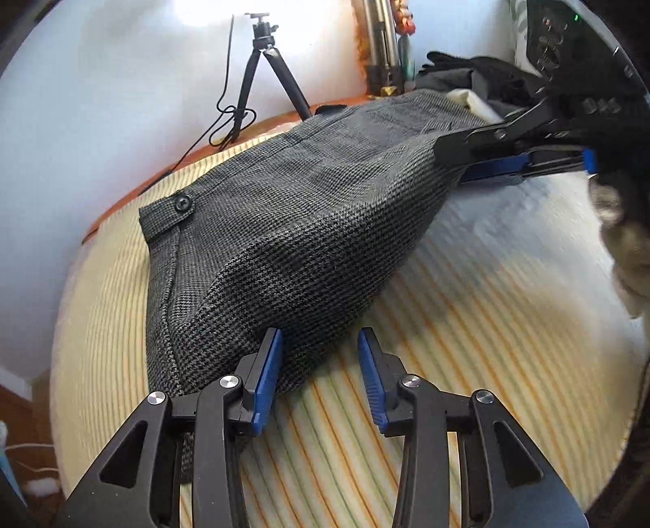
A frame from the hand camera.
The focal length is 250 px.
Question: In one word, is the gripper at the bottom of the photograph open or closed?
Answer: Open

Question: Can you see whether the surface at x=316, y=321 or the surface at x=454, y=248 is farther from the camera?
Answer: The surface at x=454, y=248

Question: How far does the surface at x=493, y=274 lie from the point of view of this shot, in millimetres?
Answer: 142 mm

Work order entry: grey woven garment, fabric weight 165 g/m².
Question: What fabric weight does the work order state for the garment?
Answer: The work order states a fabric weight of 165 g/m².

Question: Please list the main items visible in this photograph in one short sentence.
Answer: The photograph shows a grey woven garment, a striped cover, a small tripod with a cable beside it, and black gripper parts with blue tips.

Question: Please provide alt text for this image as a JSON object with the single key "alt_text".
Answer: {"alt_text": "A grey textured garment with a dark button lies on a striped surface between black robotic grippers, with a small tripod behind it."}

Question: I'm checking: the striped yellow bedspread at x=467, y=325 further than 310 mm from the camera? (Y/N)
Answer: N

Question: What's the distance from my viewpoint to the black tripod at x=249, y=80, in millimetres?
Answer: 280 mm

